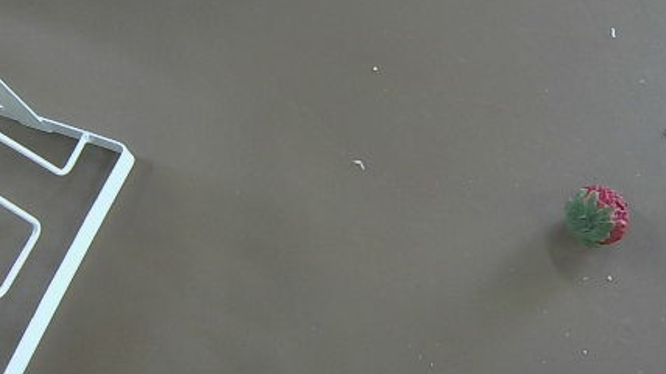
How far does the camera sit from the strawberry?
14.3 in.
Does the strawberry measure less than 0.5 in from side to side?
Nope.
